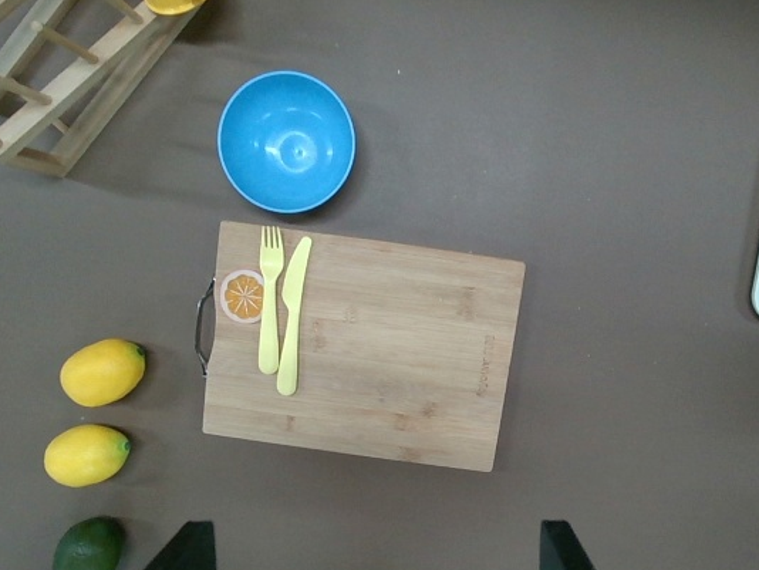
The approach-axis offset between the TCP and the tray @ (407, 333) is 438 mm.
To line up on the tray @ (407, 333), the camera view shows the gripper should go up.
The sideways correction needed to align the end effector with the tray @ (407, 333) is 2 mm right.
